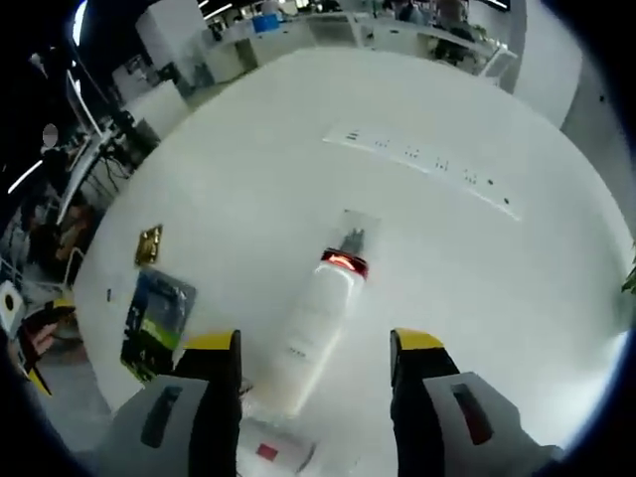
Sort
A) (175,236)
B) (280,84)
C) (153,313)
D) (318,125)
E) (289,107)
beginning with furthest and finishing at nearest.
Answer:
(280,84) > (289,107) > (318,125) > (175,236) > (153,313)

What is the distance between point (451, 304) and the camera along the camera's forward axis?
0.152 meters

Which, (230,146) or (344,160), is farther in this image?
(230,146)

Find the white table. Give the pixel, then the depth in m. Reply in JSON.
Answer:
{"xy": [467, 258], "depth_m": 0.167}

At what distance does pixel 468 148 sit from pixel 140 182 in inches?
24.77

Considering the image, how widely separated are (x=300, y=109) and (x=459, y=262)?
0.338m

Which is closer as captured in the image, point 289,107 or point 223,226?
point 223,226

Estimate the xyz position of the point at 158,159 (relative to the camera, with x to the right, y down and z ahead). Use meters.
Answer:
(-0.363, -0.186, 0.363)

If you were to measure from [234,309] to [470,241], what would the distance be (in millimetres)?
245

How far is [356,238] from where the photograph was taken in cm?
16.9

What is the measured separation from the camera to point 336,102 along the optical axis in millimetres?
317

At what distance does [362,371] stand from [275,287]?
0.349 ft

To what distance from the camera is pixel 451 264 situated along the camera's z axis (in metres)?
0.168

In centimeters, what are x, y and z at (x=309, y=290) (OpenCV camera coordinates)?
(-0.4, 3.6, 14.8)

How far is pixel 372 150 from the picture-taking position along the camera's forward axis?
24.6 centimetres

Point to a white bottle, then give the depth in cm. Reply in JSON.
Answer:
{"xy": [316, 323], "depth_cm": 13.4}

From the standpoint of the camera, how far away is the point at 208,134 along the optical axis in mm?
350

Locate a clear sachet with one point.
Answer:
[360,223]

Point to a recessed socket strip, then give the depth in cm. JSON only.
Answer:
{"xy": [427, 159], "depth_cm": 22.7}

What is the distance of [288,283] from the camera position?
18.8cm

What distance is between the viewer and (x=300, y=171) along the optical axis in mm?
248
